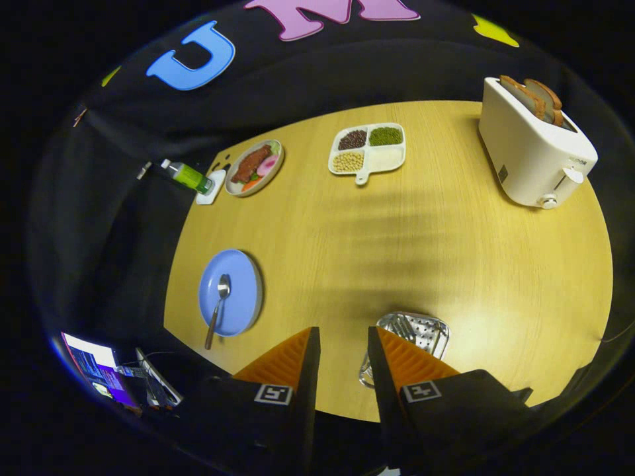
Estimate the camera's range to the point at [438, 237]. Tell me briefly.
The camera sees the point at [438, 237] at a depth of 10.8 inches.

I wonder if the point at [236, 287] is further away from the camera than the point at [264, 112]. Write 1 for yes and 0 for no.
0

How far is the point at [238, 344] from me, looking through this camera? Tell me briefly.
The range from the camera to the point at [238, 344] is 14.6 inches.

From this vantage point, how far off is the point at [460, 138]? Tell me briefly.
The point at [460, 138] has a depth from the camera of 12.4 inches.

